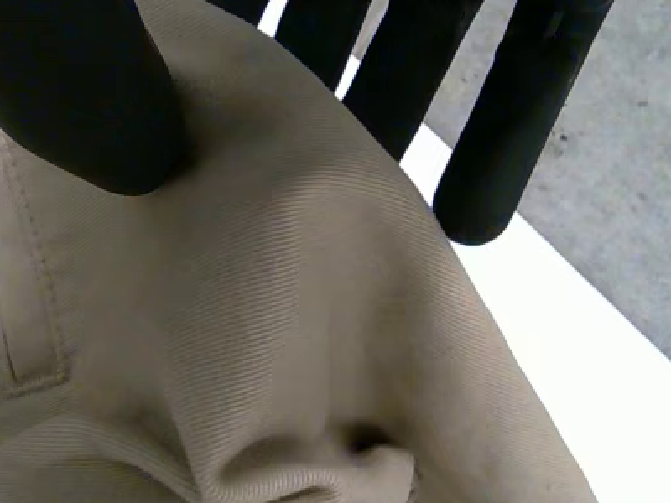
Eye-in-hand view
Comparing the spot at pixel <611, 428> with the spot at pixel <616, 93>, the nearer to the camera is the spot at pixel <611, 428>.
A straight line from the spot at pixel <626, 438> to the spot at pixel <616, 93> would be 279 millimeters long.
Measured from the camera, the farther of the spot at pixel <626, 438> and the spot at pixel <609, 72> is the spot at pixel <609, 72>.
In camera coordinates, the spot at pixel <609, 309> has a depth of 614 millimeters.
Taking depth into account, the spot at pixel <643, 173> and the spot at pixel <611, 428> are 222 millimeters apart.
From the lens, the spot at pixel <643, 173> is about 583 millimeters away.
